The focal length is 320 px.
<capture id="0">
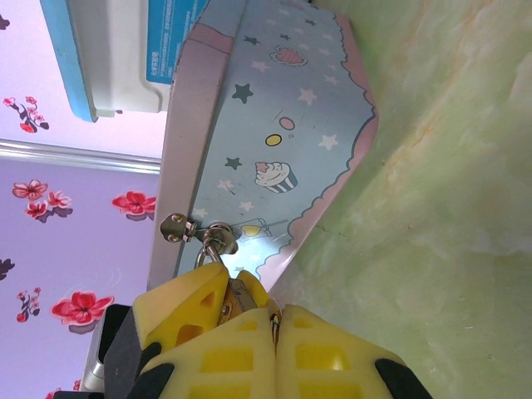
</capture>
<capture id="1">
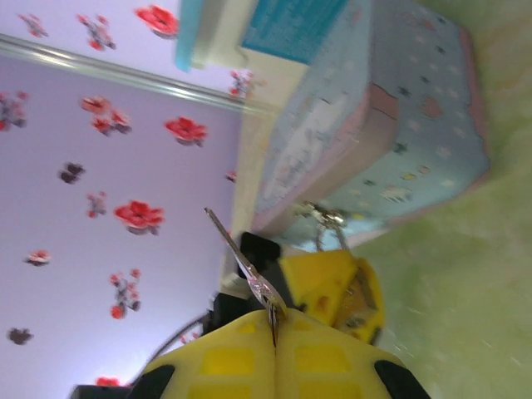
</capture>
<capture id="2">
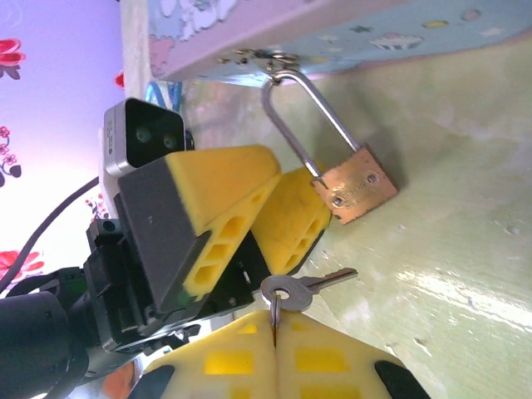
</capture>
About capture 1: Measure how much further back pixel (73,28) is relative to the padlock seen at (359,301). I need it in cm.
59.7
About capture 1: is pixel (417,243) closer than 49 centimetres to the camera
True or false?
true
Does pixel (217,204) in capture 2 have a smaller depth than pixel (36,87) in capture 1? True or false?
true
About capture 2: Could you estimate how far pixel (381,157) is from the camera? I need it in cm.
14.9
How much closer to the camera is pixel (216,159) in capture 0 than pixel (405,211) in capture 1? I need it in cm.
7.7
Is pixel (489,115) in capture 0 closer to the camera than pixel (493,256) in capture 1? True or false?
true
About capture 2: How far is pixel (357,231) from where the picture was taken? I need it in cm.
16.4
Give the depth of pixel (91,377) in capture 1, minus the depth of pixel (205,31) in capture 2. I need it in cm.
56.4
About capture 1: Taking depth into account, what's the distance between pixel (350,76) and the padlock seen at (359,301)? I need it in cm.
12.0
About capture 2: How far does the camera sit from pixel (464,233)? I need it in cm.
12.1
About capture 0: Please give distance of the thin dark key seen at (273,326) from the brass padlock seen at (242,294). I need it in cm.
4.3
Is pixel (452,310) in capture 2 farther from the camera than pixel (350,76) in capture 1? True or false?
false
